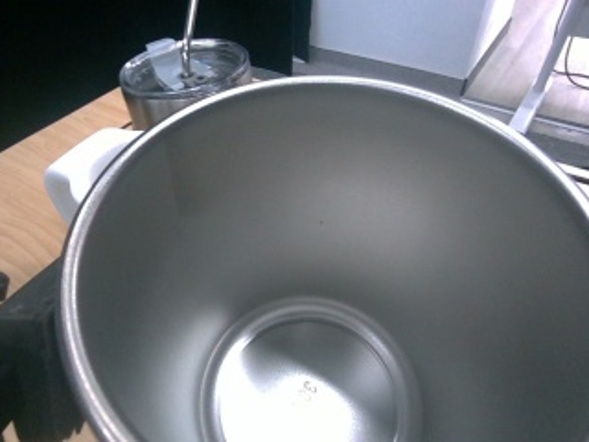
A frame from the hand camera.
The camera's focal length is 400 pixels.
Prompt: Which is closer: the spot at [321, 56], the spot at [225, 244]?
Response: The spot at [225, 244]

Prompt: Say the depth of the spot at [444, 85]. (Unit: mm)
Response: 1759 millimetres

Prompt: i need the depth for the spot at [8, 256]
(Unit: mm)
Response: 370 millimetres

